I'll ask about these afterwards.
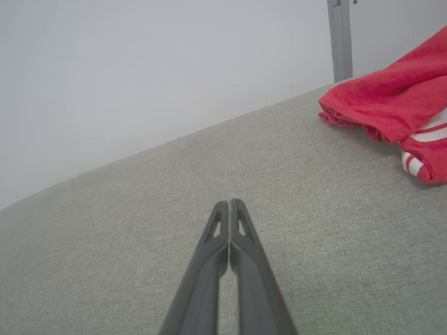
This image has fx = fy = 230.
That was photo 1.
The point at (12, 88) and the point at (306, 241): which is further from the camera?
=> point at (12, 88)
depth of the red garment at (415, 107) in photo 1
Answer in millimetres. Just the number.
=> 203
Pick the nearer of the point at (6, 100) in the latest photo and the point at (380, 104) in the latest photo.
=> point at (380, 104) in the latest photo
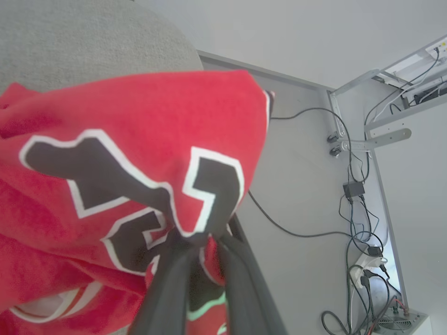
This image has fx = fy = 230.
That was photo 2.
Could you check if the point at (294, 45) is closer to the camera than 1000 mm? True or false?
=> true
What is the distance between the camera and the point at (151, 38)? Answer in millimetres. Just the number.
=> 286
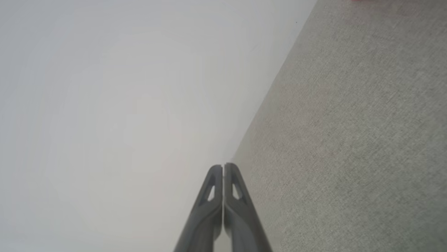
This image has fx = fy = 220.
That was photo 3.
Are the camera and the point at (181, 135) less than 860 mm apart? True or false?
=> true
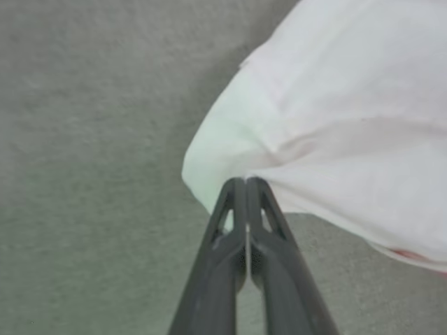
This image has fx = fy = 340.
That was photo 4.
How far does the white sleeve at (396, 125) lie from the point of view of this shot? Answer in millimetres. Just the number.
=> 142
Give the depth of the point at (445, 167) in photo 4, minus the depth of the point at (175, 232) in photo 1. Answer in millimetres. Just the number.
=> -103
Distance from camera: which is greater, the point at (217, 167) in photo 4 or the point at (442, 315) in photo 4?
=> point at (442, 315) in photo 4
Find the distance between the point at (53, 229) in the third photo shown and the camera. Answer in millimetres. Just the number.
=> 632
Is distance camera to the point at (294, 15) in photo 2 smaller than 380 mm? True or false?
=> false
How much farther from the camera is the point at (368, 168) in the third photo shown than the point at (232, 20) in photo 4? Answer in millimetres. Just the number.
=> 23
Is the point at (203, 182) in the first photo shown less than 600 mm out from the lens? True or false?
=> true
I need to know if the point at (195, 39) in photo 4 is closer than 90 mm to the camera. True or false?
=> false
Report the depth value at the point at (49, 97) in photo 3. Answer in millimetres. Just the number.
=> 483
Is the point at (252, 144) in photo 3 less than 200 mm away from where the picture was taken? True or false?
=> false
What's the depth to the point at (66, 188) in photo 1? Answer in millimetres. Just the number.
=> 466
